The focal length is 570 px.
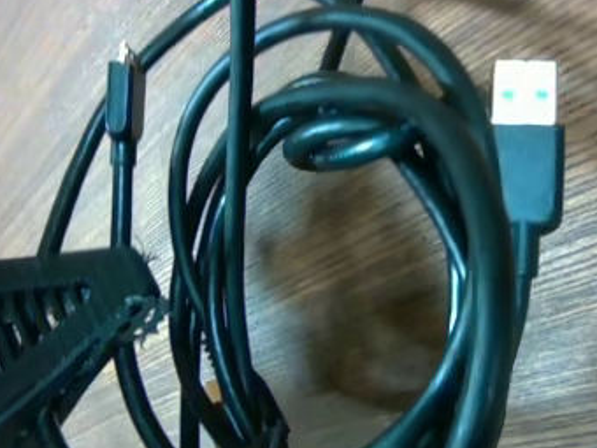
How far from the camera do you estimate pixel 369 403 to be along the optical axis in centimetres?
18.0

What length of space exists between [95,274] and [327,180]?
83 millimetres

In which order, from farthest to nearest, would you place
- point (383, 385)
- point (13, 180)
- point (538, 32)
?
1. point (13, 180)
2. point (383, 385)
3. point (538, 32)

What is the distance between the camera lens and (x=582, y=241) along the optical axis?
13.7 cm

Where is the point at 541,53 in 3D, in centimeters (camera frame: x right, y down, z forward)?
(6.6, -4.6, 15.0)

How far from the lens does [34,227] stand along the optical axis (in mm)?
387

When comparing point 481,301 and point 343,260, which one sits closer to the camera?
point 481,301

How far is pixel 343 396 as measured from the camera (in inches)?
7.42

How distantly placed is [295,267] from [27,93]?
0.296 meters

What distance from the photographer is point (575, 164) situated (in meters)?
0.140

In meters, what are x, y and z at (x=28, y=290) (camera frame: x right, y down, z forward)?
(-0.070, 0.018, 0.157)

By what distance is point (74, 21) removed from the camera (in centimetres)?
37.1

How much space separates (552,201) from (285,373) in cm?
13.1

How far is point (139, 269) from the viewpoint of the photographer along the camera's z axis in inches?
6.48

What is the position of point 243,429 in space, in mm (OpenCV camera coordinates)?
(-15, 57, 160)

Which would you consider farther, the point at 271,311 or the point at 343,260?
the point at 271,311

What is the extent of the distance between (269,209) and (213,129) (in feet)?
0.157

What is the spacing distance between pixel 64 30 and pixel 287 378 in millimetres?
285

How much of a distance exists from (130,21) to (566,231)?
262 millimetres

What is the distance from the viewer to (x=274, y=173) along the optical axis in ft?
0.734

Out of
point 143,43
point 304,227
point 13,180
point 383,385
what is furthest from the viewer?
point 13,180

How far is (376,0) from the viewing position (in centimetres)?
19.5

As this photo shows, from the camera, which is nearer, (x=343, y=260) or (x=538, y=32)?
(x=538, y=32)
